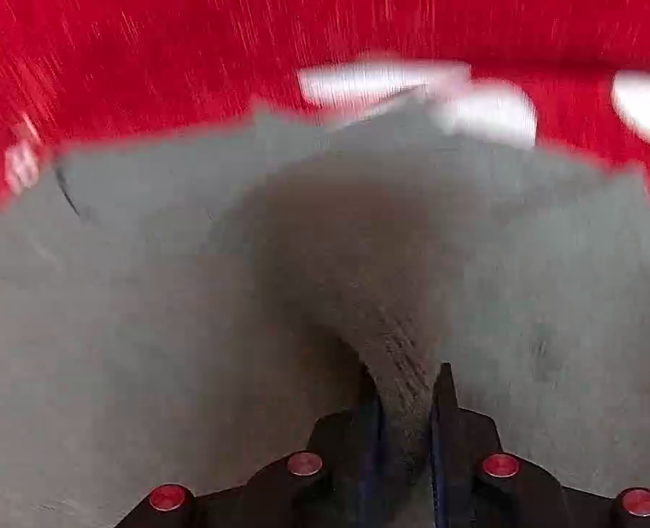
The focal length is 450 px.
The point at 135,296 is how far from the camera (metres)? 0.137 metres.
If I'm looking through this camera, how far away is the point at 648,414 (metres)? 0.087 metres.
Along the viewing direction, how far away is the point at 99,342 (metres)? 0.129 metres.
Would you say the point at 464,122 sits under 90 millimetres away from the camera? No.
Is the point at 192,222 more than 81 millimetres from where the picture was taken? Yes.
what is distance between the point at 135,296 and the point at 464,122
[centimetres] 13.5 centimetres.
